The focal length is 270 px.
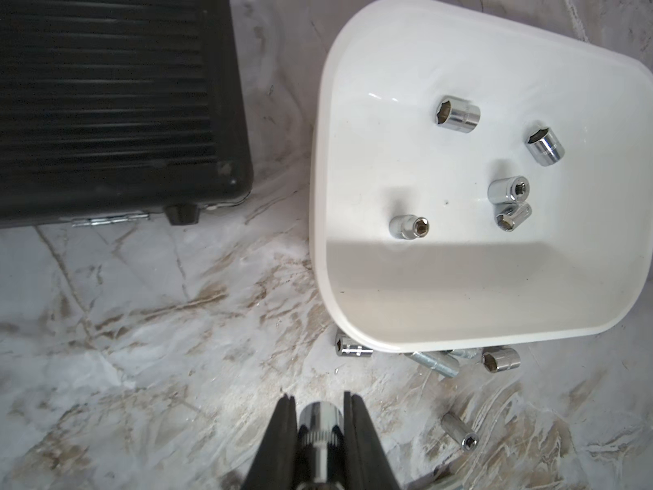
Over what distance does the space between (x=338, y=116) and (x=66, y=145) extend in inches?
5.75

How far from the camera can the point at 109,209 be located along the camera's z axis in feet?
0.376

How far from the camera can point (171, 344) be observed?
0.176 metres

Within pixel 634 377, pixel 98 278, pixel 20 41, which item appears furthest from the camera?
pixel 634 377

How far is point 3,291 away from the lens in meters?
0.150

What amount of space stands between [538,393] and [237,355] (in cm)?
29.3

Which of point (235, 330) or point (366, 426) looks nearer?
point (366, 426)

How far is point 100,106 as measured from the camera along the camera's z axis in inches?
4.16

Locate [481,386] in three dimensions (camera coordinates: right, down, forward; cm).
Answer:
(14.3, 12.2, 25.2)

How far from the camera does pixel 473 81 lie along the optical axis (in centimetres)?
19.1

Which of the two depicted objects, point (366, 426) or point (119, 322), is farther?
point (119, 322)

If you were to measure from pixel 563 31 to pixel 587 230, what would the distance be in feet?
0.524

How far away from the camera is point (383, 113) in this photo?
201 millimetres

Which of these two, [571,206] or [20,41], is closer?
[20,41]

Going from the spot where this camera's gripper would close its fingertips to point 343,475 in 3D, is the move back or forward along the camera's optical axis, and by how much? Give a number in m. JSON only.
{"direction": "back", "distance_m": 0.031}

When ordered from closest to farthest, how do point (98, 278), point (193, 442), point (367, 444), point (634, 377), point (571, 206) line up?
1. point (367, 444)
2. point (98, 278)
3. point (193, 442)
4. point (571, 206)
5. point (634, 377)

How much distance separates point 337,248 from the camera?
19.9 cm

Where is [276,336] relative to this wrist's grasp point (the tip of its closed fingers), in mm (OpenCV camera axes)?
(-34, 8, 102)

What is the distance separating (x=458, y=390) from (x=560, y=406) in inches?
5.30

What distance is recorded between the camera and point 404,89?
0.641 feet

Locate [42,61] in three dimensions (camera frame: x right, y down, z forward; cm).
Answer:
(-10.3, -6.2, 10.0)

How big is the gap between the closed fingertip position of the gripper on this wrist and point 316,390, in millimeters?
125

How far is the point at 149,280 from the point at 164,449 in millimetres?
109

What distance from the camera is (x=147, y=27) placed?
0.108m

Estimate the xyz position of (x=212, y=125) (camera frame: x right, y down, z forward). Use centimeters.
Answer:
(-4.9, -4.7, 11.7)

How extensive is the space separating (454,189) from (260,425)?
0.735 feet

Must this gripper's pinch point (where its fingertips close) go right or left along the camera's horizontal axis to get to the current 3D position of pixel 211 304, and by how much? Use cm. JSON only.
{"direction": "left", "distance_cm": 7.5}
